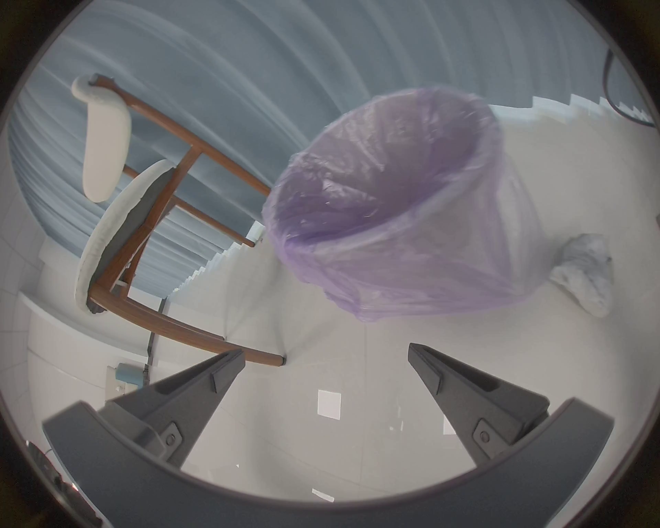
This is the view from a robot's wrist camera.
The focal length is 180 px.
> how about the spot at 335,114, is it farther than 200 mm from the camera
Yep
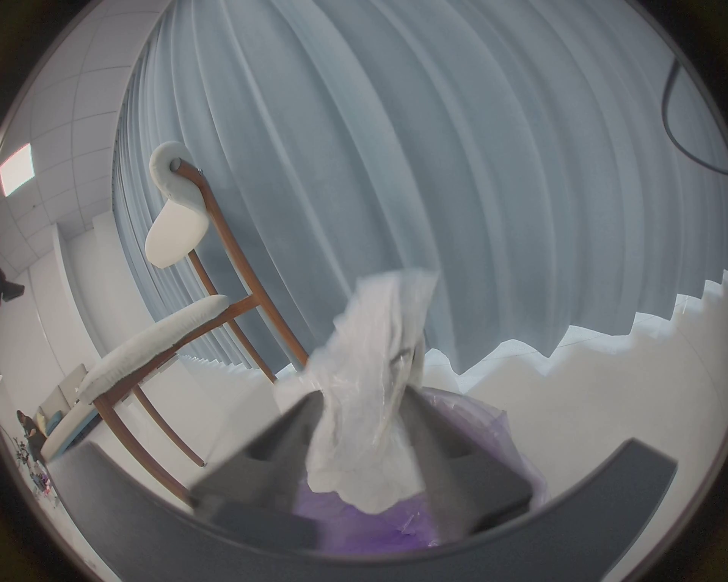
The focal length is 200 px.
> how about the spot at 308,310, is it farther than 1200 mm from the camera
Nope
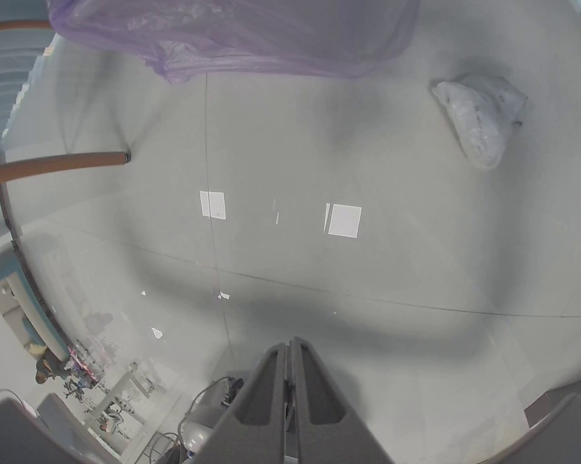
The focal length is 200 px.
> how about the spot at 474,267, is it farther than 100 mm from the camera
Yep
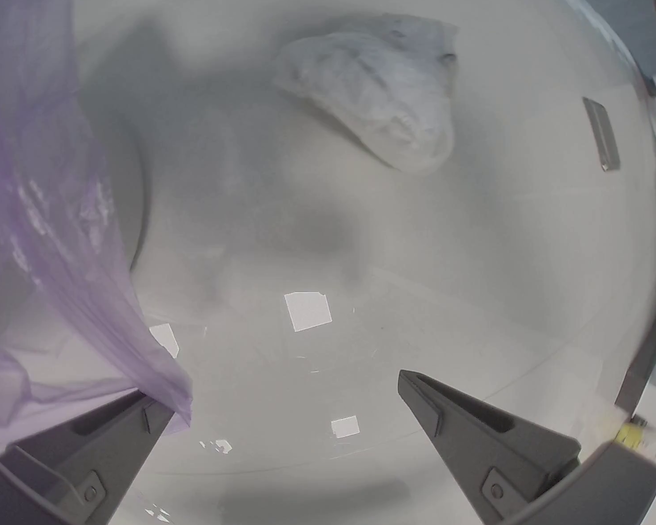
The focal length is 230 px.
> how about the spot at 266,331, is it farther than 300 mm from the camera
Nope
